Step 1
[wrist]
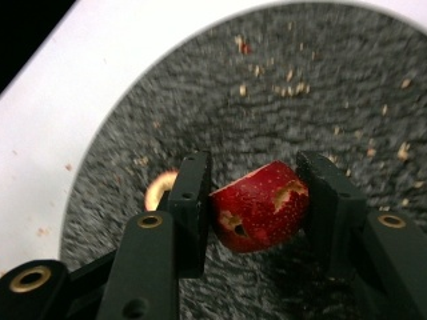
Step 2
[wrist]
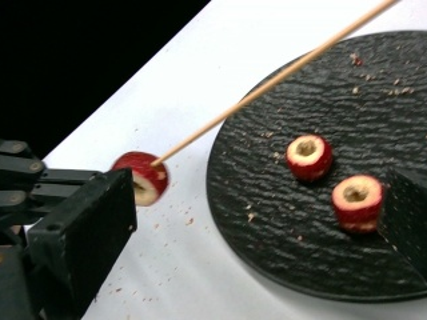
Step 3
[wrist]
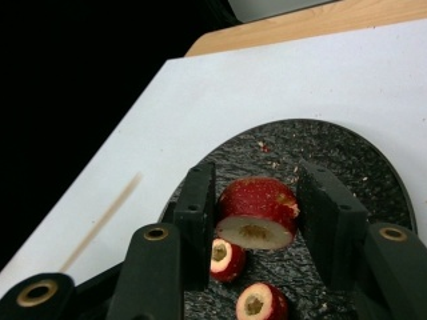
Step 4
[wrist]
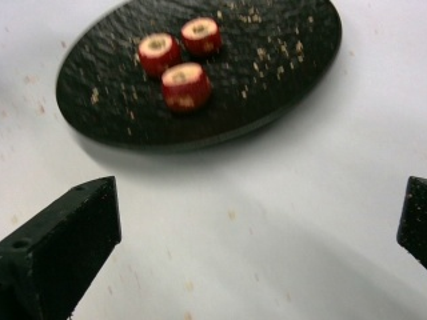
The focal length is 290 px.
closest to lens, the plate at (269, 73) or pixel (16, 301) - Pixel (16, 301)
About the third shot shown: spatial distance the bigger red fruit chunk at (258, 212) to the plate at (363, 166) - 130 millimetres
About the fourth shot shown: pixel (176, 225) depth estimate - 154 millimetres
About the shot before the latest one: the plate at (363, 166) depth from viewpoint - 185 millimetres
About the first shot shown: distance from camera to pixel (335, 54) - 138 millimetres
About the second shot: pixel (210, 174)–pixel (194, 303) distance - 93 millimetres
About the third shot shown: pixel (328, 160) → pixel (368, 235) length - 155 millimetres
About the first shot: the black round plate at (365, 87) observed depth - 123 millimetres
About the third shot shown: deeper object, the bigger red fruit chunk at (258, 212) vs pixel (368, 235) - The bigger red fruit chunk at (258, 212)
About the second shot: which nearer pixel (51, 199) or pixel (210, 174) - Pixel (51, 199)
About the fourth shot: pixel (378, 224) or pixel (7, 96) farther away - Pixel (7, 96)
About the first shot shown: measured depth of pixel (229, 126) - 161 millimetres
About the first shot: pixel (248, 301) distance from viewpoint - 113 millimetres
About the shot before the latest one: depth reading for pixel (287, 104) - 294 millimetres
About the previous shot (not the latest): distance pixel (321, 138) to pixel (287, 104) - 84 millimetres
